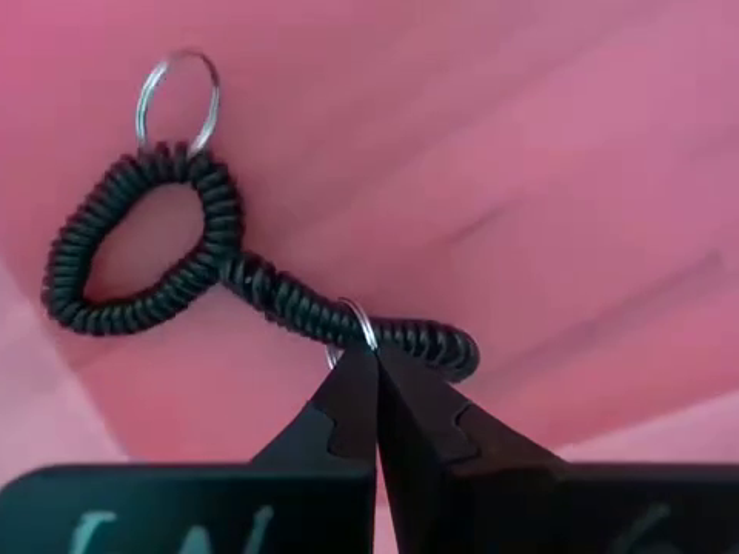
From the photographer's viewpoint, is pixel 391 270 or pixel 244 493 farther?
pixel 391 270

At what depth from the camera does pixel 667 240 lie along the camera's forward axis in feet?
0.425

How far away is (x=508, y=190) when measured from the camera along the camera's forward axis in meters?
0.124

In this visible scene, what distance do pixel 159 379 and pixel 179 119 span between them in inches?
2.75

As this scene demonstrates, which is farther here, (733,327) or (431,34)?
(733,327)

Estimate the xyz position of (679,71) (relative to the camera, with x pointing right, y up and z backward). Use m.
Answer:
(0.069, 0.046, -0.118)

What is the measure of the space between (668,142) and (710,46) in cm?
2.1

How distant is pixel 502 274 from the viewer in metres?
0.130

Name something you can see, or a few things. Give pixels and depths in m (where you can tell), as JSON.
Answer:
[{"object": "small metal ring", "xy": [367, 331]}, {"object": "black spring keychain", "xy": [148, 245], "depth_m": 0.122}]

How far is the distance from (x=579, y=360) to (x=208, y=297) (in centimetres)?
10.0

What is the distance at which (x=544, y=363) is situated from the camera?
0.452 ft

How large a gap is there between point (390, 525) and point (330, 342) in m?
0.057

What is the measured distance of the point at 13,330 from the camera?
0.123 metres

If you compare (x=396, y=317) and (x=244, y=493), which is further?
(x=396, y=317)

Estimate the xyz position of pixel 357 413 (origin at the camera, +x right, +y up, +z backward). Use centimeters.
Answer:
(-0.2, -2.0, -7.2)

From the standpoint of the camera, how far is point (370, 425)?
6.9cm

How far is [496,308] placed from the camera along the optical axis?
0.435ft

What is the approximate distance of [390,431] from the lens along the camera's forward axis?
0.281 ft
